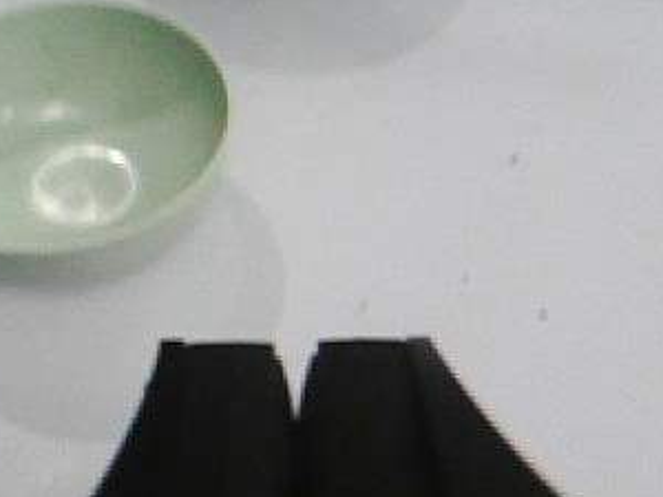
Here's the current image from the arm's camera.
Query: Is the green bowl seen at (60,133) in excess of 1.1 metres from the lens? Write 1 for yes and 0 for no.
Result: 0
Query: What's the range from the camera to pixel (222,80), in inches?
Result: 17.1 inches
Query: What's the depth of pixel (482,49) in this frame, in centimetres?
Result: 52.6 centimetres
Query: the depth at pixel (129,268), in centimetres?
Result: 44.4 centimetres
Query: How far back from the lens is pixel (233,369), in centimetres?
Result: 10.9 centimetres
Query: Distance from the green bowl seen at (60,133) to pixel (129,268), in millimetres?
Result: 83 millimetres
